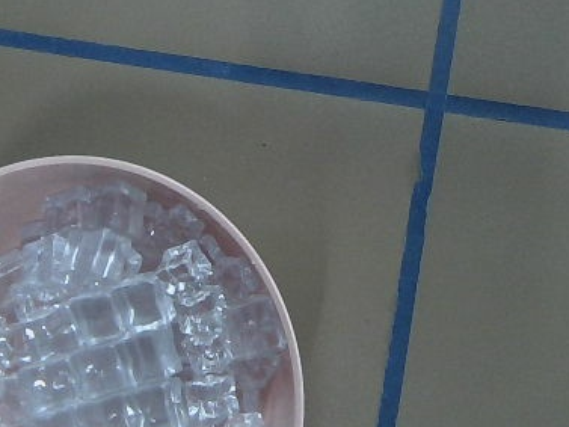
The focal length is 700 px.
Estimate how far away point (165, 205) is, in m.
0.335
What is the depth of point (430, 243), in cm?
37.7
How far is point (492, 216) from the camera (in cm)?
37.5
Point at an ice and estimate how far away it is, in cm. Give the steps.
Pixel: (145, 308)
Endpoints: (134, 278), (152, 327)
Size in the image = sqrt((152 - 134)**2 + (327 - 278)**2) = 52 px
True size ~ 2.5 cm
Distance = focal length * true size / size in the image = 700 * 2.5 / 52 = 33.7 cm
